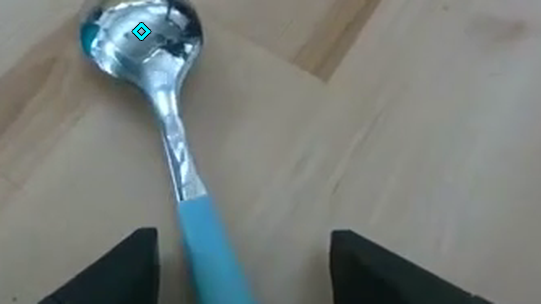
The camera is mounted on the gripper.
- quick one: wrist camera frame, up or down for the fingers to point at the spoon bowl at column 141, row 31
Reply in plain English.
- To be aimed dead at the spoon bowl at column 141, row 31, I should move in my camera view up.
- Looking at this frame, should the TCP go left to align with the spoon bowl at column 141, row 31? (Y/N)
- Y
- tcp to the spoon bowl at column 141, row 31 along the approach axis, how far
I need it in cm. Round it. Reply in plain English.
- Along the tool axis, the spoon bowl at column 141, row 31 sits beyond the tool tip by 3 centimetres.
